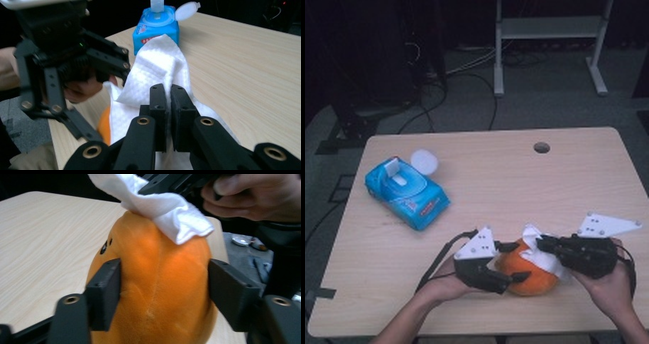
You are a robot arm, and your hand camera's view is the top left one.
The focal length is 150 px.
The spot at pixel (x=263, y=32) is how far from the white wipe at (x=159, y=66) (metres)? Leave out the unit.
0.464
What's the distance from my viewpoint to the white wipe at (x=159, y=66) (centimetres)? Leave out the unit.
12.3
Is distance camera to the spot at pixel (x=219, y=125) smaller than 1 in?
no
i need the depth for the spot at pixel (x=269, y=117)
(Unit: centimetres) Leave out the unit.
23.7
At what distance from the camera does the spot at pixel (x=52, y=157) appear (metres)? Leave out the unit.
0.322
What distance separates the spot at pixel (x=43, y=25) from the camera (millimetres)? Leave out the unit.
129
